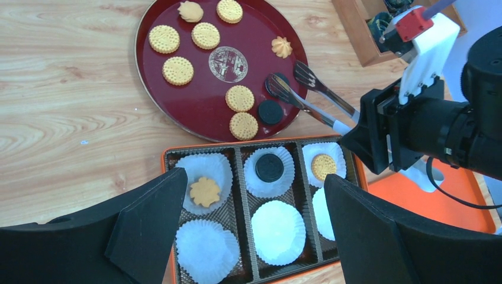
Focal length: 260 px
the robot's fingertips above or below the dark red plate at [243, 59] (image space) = below
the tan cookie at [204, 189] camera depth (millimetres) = 375
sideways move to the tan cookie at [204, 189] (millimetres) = 76 left
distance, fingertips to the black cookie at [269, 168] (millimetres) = 271
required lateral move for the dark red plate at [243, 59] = left
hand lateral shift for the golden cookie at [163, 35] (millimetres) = 155 left
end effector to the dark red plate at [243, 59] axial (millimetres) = 334
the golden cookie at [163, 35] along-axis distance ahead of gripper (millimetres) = 315
